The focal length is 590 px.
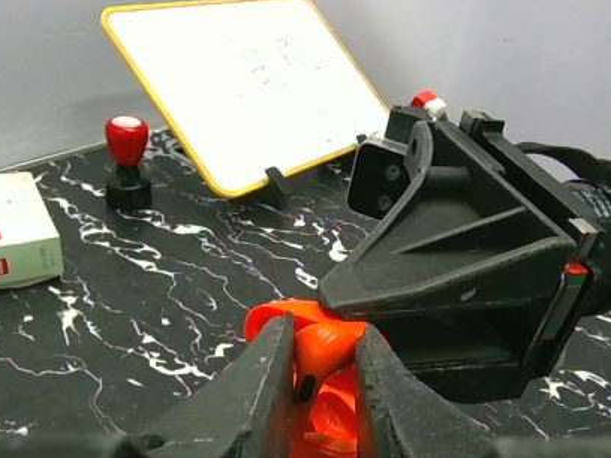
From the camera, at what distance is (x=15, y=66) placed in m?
0.570

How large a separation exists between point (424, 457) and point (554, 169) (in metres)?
0.640

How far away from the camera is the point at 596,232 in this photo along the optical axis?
0.184m

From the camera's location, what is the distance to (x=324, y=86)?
677 mm

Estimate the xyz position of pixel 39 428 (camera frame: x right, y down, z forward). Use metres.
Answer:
(-0.149, 0.112, 0.328)

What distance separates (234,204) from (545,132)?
35.4 centimetres

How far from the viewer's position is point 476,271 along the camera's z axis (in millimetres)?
172

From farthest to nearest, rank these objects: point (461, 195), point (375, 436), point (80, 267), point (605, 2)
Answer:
point (605, 2)
point (80, 267)
point (461, 195)
point (375, 436)

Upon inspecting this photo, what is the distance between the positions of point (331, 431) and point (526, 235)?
0.092 meters

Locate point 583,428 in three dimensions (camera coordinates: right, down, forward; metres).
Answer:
(0.188, 0.135, 0.379)

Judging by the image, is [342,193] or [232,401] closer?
[232,401]

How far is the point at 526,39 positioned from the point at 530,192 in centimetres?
48.4

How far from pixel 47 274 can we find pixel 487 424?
32.5 centimetres

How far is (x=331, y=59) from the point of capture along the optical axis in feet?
2.332

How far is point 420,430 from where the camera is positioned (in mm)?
79

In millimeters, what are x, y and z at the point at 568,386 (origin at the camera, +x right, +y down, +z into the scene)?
(191, 115, 412)

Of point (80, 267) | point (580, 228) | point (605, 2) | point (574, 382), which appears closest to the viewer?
point (580, 228)

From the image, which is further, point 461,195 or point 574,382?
point 574,382

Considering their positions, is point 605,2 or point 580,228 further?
point 605,2

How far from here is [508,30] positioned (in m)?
0.642

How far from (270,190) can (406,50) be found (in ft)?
0.943

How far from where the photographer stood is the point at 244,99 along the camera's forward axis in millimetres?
593

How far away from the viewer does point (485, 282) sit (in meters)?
0.174
